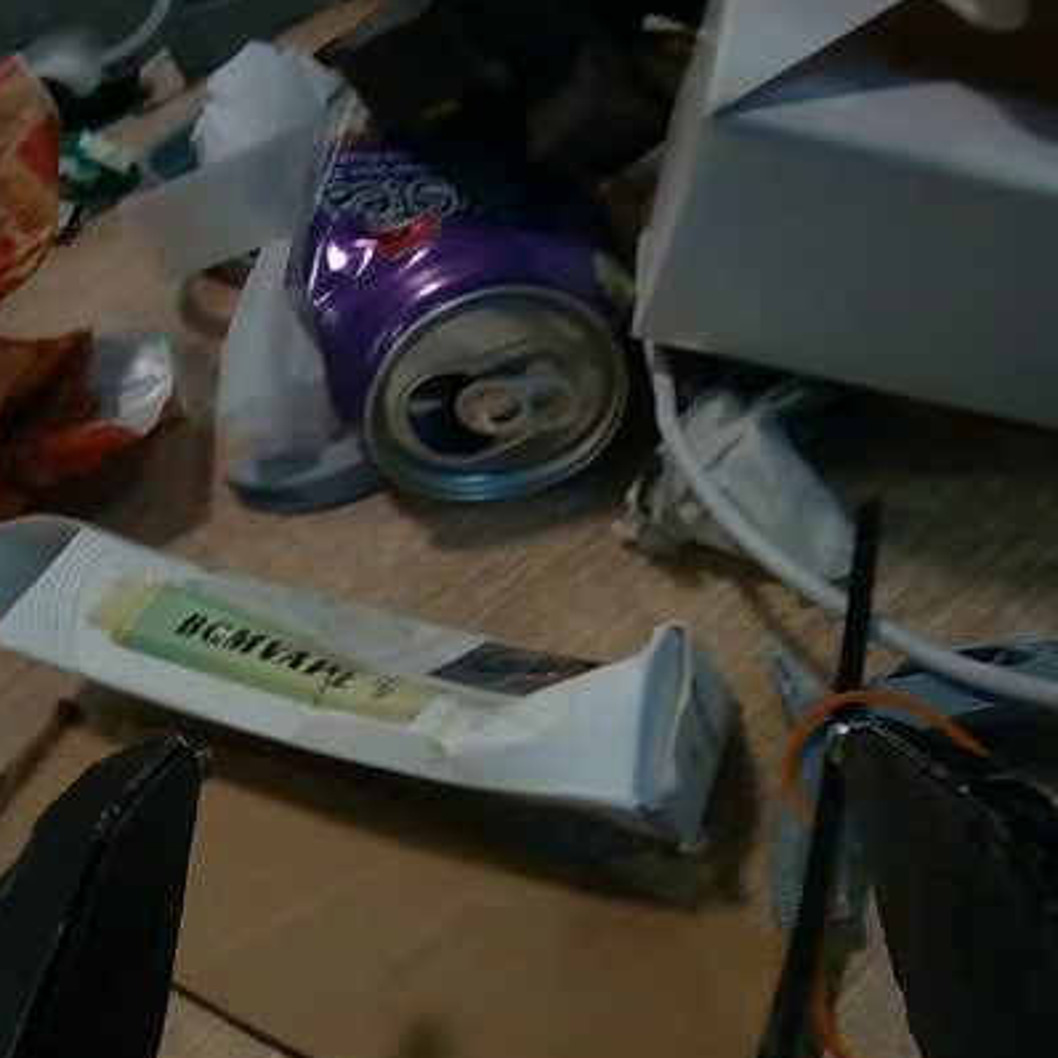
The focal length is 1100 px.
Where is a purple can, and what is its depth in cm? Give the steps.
Pixel: (461, 283)
Edges: (456, 498), (465, 158)
Apparent size = sqrt((465 - 456)^2 + (498 - 158)^2) = 340 px
Actual size ≈ 6.9 cm
Distance = focal length * actual size / apparent size = 1100 * 6.9 / 340 = 22.3 cm
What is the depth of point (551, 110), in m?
0.208
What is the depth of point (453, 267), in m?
0.206
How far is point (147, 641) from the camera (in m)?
0.191
